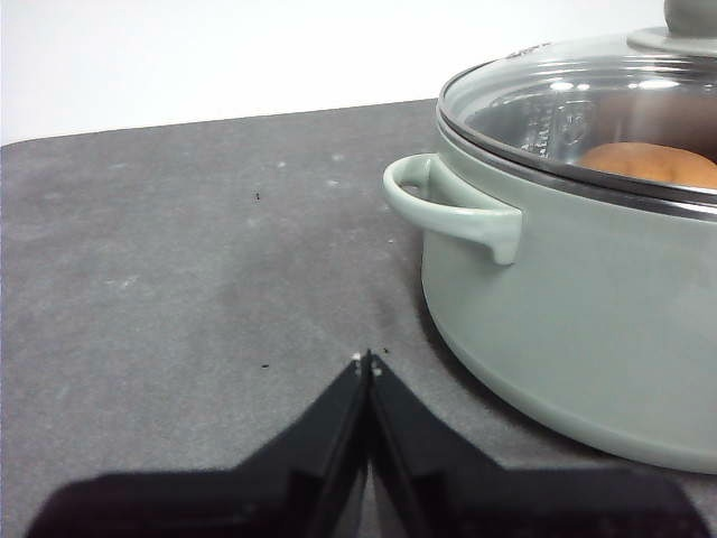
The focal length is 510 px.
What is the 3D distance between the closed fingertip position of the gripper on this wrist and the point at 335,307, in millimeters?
221

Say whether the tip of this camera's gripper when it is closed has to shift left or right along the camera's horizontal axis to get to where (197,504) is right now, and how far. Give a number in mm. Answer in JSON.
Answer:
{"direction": "left", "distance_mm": 17}

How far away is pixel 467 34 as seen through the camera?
0.741m

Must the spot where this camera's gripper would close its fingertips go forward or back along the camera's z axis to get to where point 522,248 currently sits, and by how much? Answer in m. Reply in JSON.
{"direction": "forward", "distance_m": 0.078}

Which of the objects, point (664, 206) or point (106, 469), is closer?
point (664, 206)

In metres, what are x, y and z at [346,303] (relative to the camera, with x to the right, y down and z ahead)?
(-0.014, 0.024, 0.356)

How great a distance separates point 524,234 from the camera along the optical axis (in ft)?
0.681

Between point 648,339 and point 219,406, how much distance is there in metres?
0.215

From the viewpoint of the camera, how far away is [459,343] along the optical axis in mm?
270

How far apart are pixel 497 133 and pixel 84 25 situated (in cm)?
58.9

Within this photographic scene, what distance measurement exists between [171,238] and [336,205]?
14.9cm

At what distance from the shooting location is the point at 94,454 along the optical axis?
0.261 metres

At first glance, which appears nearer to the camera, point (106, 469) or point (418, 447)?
point (418, 447)

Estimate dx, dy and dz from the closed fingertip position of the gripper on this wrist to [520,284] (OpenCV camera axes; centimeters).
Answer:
(6.6, -2.1, 8.6)

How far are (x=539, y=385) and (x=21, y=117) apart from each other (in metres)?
0.738

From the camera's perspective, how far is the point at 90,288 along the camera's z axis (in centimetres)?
38.4

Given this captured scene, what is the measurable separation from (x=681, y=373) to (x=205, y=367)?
0.811 feet

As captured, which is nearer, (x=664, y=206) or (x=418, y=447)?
(x=418, y=447)

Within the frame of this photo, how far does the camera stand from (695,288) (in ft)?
0.580

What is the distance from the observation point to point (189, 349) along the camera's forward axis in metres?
0.324

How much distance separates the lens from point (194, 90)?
0.702 m

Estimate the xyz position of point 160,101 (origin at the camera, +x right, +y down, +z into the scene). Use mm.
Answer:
(-282, -231, 700)

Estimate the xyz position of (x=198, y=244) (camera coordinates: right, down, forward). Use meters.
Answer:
(-0.142, -0.021, 0.431)

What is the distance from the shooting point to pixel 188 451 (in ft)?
0.856

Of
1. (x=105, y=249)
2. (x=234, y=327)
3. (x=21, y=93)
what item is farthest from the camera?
(x=21, y=93)

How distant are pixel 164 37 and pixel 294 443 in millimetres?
708

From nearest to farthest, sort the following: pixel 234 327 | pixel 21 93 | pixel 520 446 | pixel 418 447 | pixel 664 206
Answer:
1. pixel 418 447
2. pixel 664 206
3. pixel 520 446
4. pixel 234 327
5. pixel 21 93
